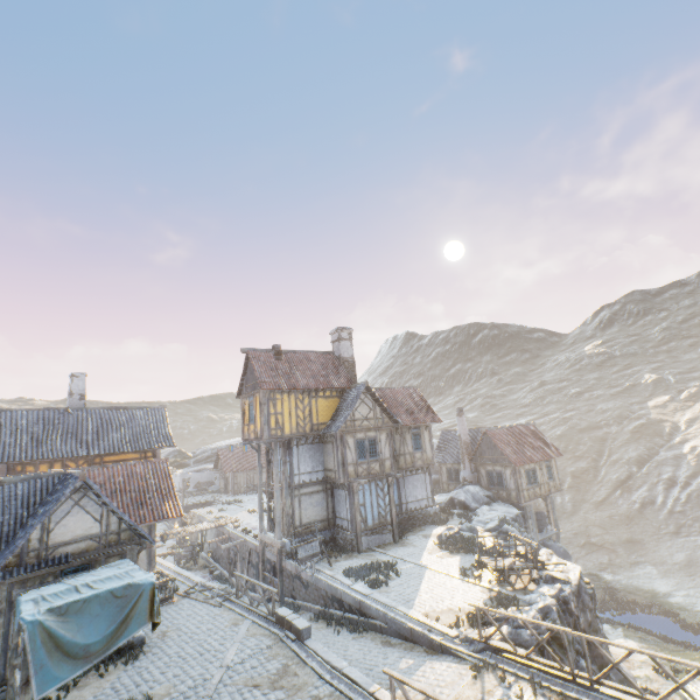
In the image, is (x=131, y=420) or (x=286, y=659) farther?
(x=131, y=420)

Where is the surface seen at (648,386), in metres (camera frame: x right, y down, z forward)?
(58.07, 7.38, 73.10)

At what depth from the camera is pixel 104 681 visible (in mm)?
12058

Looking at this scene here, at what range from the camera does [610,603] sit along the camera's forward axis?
3306 cm

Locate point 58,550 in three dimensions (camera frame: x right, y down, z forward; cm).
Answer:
(-1031, 712, 1332)

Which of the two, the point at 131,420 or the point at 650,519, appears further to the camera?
the point at 650,519

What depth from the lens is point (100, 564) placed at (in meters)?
13.9

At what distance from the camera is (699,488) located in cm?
4278

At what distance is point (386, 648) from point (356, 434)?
11688 mm

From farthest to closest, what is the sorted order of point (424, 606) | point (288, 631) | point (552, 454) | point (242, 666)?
point (552, 454)
point (424, 606)
point (288, 631)
point (242, 666)

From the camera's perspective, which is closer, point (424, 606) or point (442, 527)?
point (424, 606)

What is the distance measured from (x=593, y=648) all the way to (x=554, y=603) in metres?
2.24

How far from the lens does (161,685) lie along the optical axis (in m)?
11.6

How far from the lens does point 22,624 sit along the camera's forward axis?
9.68 meters

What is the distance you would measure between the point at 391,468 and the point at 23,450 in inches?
838

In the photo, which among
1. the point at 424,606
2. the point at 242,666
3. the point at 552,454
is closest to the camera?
the point at 242,666

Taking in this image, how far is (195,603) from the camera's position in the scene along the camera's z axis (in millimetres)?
17229

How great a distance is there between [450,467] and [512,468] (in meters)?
7.19

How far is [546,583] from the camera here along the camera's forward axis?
15.8 meters

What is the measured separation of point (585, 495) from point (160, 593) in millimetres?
52398

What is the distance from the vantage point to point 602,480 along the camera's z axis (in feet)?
169

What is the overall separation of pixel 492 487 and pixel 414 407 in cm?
1098

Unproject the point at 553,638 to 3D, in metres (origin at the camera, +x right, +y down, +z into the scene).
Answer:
(7.06, 10.06, 13.17)
